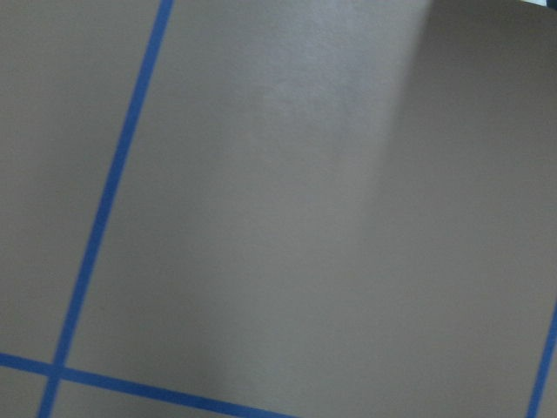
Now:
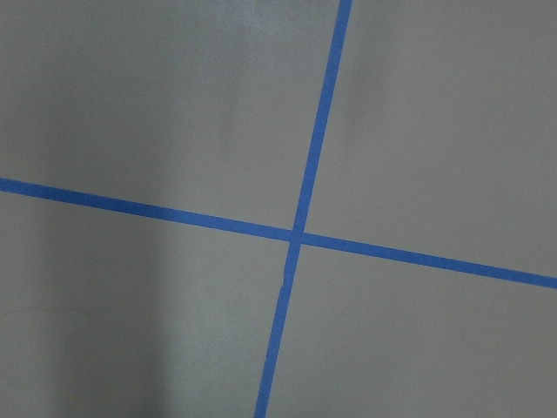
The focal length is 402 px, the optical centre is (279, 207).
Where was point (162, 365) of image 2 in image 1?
out of view
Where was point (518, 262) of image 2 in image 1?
out of view
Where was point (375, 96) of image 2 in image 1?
out of view
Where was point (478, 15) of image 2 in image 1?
out of view
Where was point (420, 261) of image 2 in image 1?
out of view
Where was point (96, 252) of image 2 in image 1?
out of view
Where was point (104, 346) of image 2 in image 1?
out of view
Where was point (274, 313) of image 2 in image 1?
out of view
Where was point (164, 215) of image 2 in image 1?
out of view
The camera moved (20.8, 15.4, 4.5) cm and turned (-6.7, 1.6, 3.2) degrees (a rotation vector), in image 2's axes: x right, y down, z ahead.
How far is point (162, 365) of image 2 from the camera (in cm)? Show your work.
Same point in image 1: out of view, so can't triangulate
Depth ≈ 34.2 cm
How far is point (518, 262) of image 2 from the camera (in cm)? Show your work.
Same point in image 1: out of view, so can't triangulate
Depth ≈ 37.2 cm
